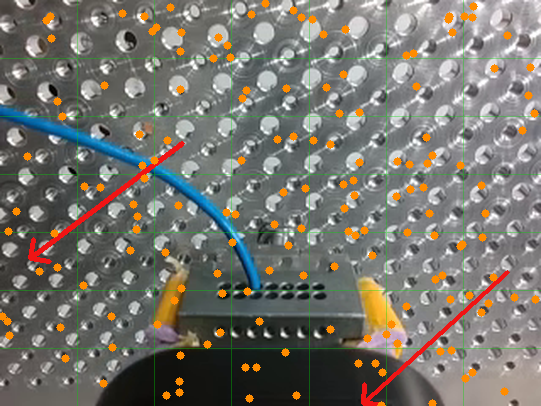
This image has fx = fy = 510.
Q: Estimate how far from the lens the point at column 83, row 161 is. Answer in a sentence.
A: The depth of the point at column 83, row 161 is 24.7 centimeters.
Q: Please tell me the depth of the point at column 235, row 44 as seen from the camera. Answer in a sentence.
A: Along the camera's viewing axis, the point at column 235, row 44 is 22.4 centimeters out.
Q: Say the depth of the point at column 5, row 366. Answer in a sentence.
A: The point at column 5, row 366 appears at a camera distance of 30.0 centimeters.
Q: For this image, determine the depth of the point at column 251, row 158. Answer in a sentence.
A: Measured from the camera, the point at column 251, row 158 is 24.5 centimeters away.
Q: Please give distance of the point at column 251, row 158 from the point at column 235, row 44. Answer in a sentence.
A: The estimated distance from the point at column 235, row 44 to the point at column 251, row 158 is 5.2 centimeters.
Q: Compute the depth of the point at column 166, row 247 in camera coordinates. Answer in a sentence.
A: Measured from the camera, the point at column 166, row 247 is 26.6 centimeters away.
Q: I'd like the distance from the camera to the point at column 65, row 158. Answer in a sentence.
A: The camera sees the point at column 65, row 158 at a depth of 24.7 centimeters.
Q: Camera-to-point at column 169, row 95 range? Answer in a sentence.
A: The point at column 169, row 95 has a depth from the camera of 23.4 centimeters.
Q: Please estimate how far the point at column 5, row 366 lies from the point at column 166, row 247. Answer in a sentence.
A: Measured point to point, the point at column 5, row 366 and the point at column 166, row 247 are 13.0 centimeters apart.
